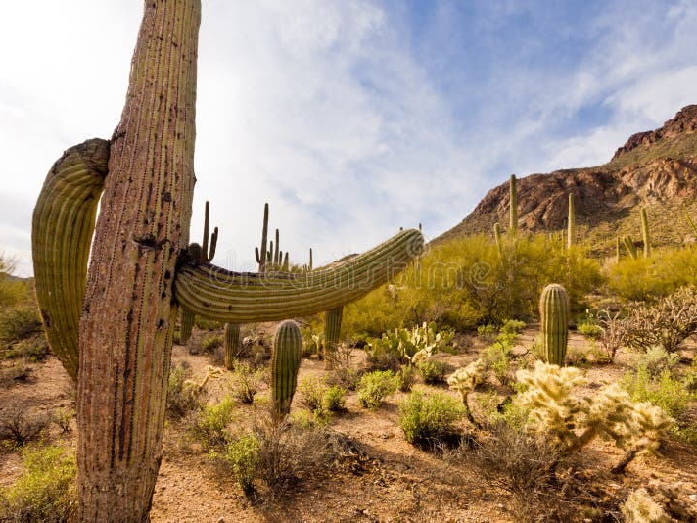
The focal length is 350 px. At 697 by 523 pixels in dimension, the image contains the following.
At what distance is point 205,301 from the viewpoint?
1.61 m

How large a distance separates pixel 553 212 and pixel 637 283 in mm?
45909

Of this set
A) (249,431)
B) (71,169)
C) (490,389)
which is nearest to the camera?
(71,169)

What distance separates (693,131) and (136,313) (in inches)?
3026

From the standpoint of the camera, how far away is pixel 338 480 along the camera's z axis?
125 inches

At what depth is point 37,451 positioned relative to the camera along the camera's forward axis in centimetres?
313

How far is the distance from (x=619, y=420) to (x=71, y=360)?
3615 mm

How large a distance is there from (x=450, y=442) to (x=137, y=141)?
155 inches

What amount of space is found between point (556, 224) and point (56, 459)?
57023 mm

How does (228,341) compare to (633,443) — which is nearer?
(633,443)

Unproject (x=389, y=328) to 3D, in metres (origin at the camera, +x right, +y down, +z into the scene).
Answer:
(1.15, 1.88, 9.73)

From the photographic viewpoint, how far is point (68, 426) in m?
4.33

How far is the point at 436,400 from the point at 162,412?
3160mm

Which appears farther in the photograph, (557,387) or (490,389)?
(490,389)

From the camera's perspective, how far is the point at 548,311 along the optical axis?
587 cm

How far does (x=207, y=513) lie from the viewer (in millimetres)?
2749

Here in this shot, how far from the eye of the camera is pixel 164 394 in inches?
67.4

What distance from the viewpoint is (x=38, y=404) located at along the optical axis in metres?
5.53

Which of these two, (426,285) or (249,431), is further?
(426,285)

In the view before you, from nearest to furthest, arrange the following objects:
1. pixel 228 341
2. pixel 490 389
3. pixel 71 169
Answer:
pixel 71 169 → pixel 490 389 → pixel 228 341

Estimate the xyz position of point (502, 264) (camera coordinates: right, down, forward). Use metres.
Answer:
(5.12, 0.12, 11.47)

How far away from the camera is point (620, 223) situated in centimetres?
3282

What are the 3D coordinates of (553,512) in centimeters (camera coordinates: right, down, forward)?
(149, 182, 250)
